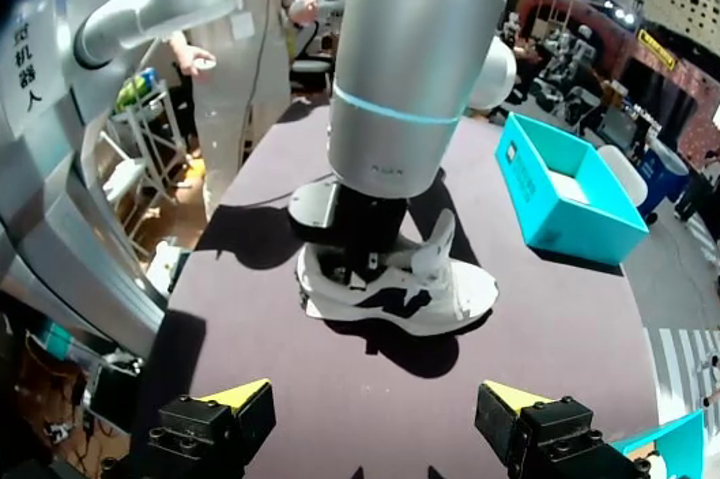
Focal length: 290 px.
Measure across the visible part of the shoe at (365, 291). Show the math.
Physical size ≈ 25.6 cm
Opposite edges: (304, 307), (471, 265)
Size in pixels = sqrt((471 - 304)^2 + (307 - 265)^2) = 172 px
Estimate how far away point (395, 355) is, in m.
0.391
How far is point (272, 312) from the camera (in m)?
0.408
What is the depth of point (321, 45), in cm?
323.4
